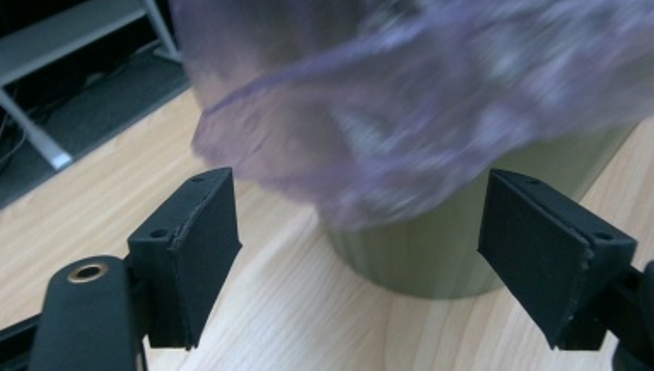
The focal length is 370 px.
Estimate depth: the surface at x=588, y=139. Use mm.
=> Around 133 millimeters.
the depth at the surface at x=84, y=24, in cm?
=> Roughly 163.6 centimeters.
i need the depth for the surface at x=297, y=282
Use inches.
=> The surface at x=297, y=282 sits about 9.7 inches away.
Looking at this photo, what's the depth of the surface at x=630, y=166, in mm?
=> Close to 276 millimeters.
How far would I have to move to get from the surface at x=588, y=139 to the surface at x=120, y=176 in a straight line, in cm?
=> Somewhere around 36.2 centimeters.
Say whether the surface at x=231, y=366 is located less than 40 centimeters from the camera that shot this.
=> yes
